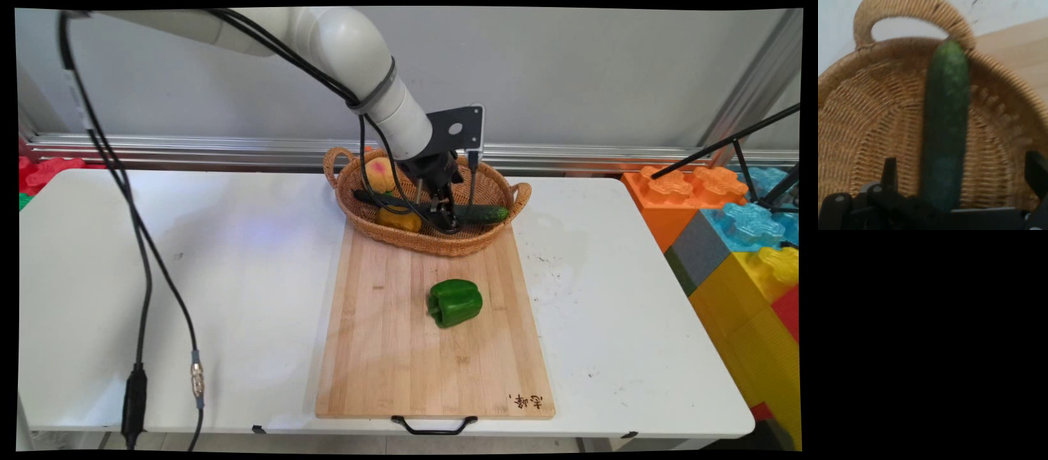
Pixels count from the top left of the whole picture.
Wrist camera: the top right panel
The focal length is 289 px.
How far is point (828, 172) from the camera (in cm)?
32.3
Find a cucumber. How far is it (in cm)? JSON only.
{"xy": [947, 120], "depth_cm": 22.9}
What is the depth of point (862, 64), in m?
0.285
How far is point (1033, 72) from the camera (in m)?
0.285
